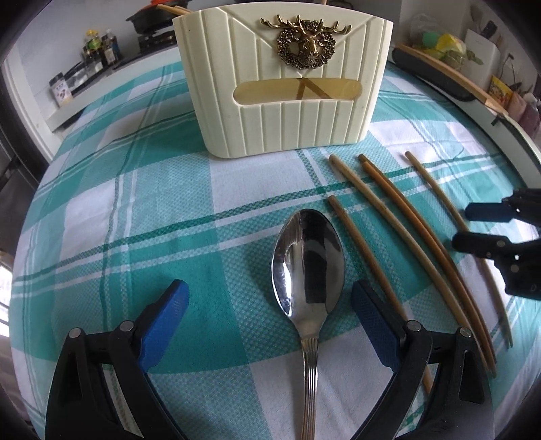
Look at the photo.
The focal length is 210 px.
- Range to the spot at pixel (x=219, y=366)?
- Looks like 3.6 in.
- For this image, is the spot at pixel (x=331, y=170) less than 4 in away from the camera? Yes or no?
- No
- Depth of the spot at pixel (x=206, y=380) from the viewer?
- Depth: 3.4 in.
